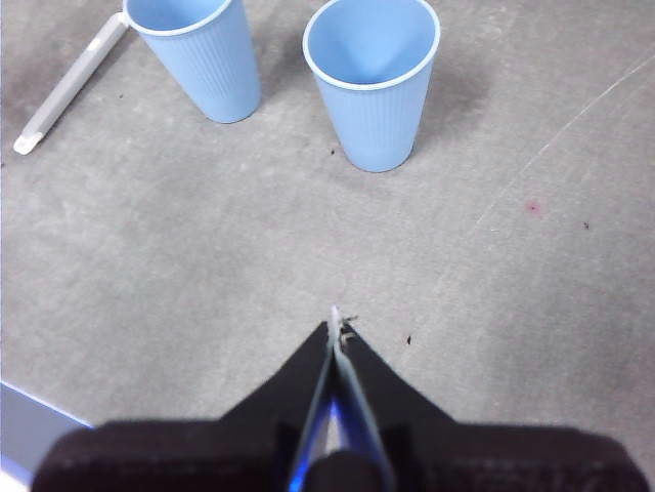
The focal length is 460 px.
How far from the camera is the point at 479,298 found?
31.4 cm

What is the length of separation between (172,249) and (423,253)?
0.19m

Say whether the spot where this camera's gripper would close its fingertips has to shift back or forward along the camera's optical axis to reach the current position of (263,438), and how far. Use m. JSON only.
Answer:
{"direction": "back", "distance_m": 0.078}

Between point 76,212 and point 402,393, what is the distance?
38.1 cm

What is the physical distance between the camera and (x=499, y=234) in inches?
13.03

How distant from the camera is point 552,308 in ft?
1.00

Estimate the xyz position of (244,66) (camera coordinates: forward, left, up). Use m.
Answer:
(0.361, 0.071, 0.139)

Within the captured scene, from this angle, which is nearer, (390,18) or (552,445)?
(552,445)

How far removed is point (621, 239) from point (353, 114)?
0.20 m

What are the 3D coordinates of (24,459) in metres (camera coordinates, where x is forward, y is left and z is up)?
(0.308, 0.209, -0.145)

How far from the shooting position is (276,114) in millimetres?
404

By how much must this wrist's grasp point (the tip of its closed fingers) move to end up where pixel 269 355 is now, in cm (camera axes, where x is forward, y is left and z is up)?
(18.4, 4.5, -5.0)

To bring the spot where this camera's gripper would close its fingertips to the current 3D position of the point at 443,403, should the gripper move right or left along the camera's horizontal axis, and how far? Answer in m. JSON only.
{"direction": "right", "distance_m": 0.068}

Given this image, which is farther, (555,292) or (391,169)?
(391,169)

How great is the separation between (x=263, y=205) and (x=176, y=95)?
0.15m

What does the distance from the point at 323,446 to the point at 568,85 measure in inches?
14.54

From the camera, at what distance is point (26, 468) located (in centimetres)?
30.5

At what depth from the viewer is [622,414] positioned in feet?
0.90

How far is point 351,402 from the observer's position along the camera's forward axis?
9.7 cm

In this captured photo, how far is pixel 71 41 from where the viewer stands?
478 mm

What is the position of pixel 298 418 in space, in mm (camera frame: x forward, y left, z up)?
(80, 6, -30)

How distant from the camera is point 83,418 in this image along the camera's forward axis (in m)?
0.32

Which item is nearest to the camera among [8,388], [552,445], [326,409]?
[552,445]

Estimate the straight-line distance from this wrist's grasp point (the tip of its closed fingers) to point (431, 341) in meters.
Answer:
0.19

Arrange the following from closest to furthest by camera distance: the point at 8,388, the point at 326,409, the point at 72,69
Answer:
the point at 326,409, the point at 8,388, the point at 72,69

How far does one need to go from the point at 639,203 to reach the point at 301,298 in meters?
0.25

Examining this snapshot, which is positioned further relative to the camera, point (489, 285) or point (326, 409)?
point (489, 285)
